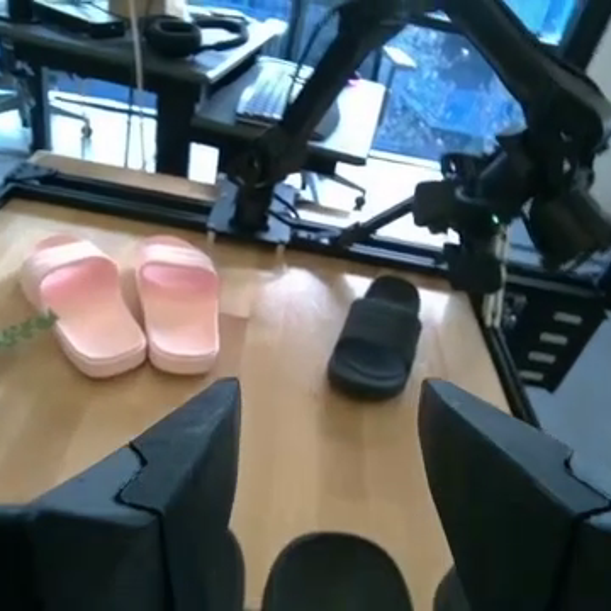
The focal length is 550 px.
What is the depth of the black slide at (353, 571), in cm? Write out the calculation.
Real size ≈ 6.7 cm
Edges: (270, 571), (399, 571)
Apparent size = 399 - 270 = 129 px
Depth = focal length · real size / apparent size = 550 · 6.7 / 129 = 28.6 cm
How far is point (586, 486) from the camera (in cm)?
6.4
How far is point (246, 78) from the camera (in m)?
1.318
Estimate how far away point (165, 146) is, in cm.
114.8
